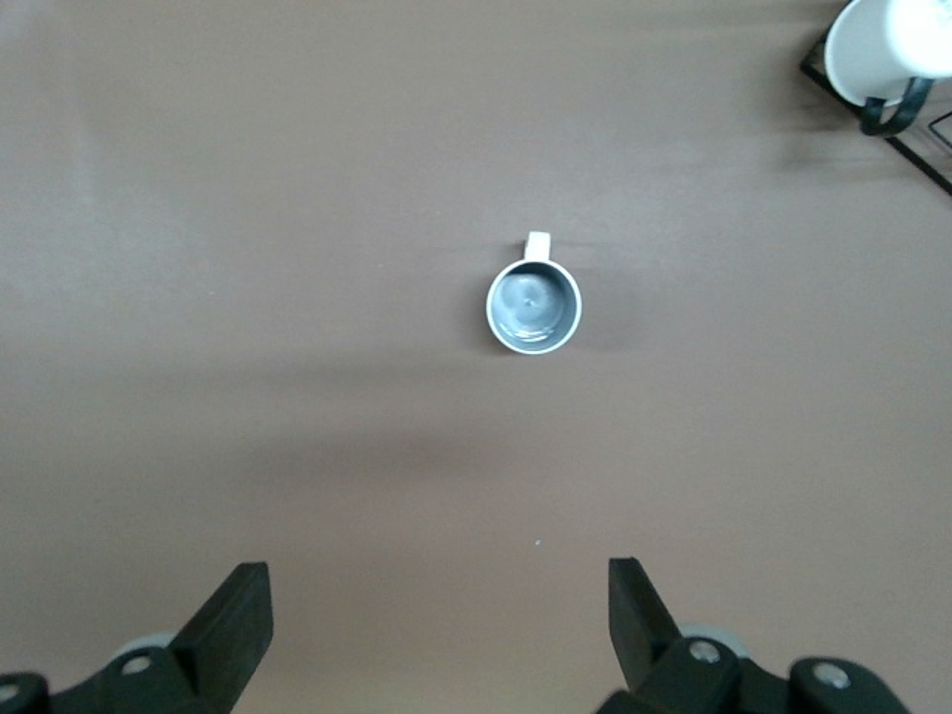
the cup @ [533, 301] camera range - 60.4 centimetres
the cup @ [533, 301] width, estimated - 9.5 centimetres
